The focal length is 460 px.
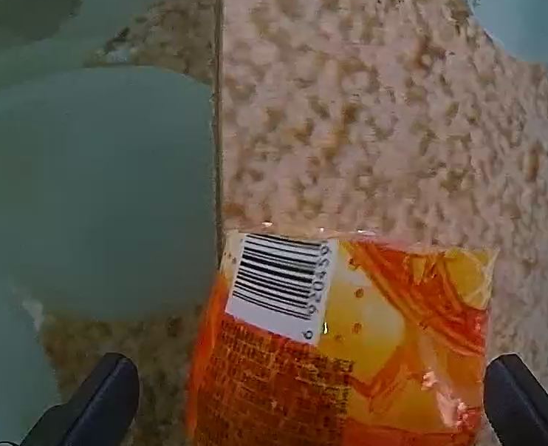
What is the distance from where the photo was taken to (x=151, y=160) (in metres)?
0.121

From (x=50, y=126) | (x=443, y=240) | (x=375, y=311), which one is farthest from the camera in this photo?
(x=443, y=240)

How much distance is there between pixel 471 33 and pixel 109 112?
117 millimetres

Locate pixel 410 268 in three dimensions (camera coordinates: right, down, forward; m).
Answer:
(0.023, 0.008, 0.073)

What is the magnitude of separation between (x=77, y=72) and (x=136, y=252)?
2.12 inches

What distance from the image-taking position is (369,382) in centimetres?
6.8

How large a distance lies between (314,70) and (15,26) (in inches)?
3.62

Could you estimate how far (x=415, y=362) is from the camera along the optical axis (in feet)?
0.227

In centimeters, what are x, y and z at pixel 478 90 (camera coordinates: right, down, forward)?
(6.7, -4.4, 13.5)

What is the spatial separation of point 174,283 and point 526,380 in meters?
0.094

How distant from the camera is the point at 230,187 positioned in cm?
12.5

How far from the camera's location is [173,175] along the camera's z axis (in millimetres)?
122

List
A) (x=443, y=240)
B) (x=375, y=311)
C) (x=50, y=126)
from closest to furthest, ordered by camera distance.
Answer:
1. (x=375, y=311)
2. (x=50, y=126)
3. (x=443, y=240)

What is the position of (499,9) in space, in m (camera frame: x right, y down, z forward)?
(0.078, -0.077, 0.134)

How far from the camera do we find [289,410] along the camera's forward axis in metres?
0.070

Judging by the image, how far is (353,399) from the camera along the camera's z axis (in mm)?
68

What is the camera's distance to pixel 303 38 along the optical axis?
12.5 cm

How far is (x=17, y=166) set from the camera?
0.115 meters

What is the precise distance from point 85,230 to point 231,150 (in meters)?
0.047

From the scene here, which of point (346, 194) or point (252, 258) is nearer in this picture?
point (252, 258)

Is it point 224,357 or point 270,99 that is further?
point 270,99

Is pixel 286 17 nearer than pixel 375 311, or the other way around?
pixel 375 311

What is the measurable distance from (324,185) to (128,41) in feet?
0.231
